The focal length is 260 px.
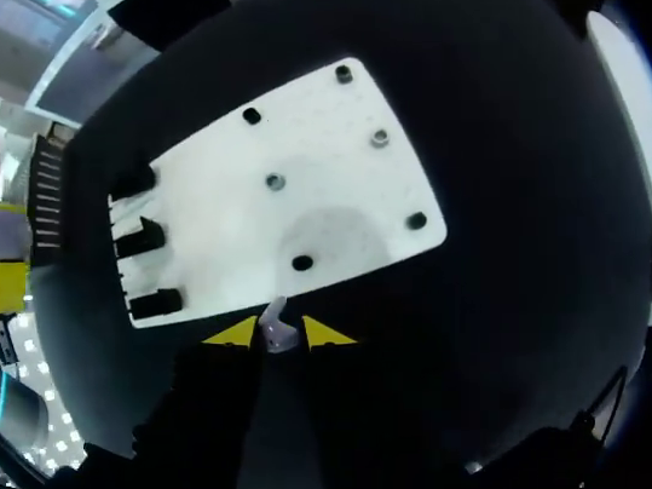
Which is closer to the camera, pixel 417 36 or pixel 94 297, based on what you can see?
pixel 417 36

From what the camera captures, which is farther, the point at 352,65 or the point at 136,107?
the point at 136,107

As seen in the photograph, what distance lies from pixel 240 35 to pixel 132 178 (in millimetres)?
188

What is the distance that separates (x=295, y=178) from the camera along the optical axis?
0.576ft

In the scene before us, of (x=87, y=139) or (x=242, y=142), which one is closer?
(x=242, y=142)

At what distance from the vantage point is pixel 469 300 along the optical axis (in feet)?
0.52

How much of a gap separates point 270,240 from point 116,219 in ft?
0.62

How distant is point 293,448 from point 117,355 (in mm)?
231

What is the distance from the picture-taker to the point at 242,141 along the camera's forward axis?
0.18m

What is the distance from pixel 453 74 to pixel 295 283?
0.697 ft

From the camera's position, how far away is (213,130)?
0.622 feet

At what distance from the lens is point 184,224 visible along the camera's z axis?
0.631 ft

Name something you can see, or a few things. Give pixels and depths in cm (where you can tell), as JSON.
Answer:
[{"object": "white board", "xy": [223, 224], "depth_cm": 18.6}, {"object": "earbud", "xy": [276, 328]}]

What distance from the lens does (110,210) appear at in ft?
0.70

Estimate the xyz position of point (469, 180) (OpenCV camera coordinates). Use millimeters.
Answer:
(106, -43, 160)

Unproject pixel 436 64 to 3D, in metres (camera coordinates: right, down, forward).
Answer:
(0.100, -0.147, 0.163)

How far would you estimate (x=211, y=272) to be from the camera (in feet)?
0.62

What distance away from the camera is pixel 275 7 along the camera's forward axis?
7.37 inches
